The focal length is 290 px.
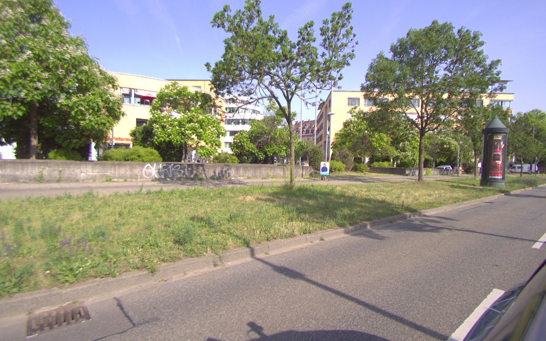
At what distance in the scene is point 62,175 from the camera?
38.8 ft

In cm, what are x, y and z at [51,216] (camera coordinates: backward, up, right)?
(-581, -92, -457)

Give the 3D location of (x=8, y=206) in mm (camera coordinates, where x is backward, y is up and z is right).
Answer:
(-6484, -806, -6106)

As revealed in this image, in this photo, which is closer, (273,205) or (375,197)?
(273,205)

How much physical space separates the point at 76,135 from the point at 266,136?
1552 cm

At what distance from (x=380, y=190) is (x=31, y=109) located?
61.1 feet

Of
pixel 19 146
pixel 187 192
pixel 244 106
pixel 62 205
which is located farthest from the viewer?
pixel 19 146

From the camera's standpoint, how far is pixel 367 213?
8.19 meters

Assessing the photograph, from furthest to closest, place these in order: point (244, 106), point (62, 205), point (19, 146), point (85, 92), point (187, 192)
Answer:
point (19, 146), point (85, 92), point (244, 106), point (187, 192), point (62, 205)

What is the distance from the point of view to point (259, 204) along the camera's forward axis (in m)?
8.62

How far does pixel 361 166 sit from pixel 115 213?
32.2 meters

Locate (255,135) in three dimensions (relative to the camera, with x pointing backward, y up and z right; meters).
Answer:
(-25.56, 2.99, -1.58)

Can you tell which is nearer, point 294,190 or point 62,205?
point 62,205

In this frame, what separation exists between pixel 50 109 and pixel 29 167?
6694 mm

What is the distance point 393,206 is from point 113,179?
468 inches

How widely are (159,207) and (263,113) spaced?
19750mm

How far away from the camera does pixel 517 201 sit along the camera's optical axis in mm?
13586

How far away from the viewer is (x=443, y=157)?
166ft

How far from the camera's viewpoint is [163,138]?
18.5m

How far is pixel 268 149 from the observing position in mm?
26324

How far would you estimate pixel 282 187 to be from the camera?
11718mm

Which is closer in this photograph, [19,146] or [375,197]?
[375,197]

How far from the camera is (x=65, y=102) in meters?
12.9
